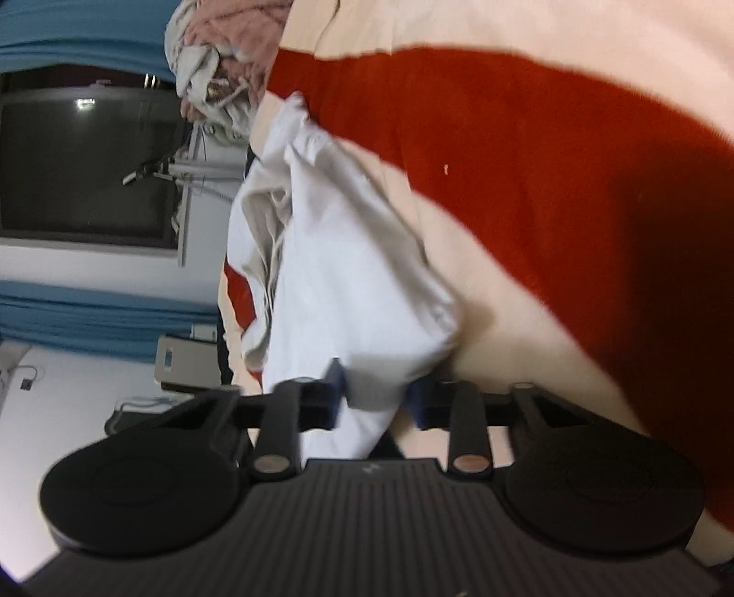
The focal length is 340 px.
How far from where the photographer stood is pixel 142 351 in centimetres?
180.0

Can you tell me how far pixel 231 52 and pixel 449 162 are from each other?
3.815 ft

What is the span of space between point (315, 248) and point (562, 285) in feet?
0.361

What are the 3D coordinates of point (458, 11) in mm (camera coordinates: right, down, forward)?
(52, -164, 151)

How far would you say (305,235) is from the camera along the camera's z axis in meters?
0.169

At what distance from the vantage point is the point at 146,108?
4.347 feet

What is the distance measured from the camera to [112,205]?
1.503m

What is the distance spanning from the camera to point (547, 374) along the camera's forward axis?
0.103 metres

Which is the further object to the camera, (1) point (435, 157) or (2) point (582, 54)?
(1) point (435, 157)

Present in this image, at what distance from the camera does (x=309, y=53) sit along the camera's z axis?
39.5cm

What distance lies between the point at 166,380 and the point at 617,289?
1517 mm

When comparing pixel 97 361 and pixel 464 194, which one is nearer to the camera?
pixel 464 194

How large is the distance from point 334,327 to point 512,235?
3.15 inches

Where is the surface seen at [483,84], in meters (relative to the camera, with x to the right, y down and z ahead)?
(0.052, -0.094, 0.134)

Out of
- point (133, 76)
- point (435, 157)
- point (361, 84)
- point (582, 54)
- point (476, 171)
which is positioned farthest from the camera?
point (133, 76)

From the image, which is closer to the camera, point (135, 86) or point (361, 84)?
point (361, 84)

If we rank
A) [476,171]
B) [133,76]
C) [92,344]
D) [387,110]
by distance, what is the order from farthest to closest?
1. [92,344]
2. [133,76]
3. [387,110]
4. [476,171]

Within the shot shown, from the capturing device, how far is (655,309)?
7.3cm

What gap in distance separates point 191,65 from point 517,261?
1.304 meters

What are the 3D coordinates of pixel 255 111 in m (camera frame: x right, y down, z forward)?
(-0.431, -0.637, 1.087)

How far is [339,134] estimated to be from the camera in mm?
274

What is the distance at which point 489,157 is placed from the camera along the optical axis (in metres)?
0.132

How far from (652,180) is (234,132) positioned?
1498 millimetres
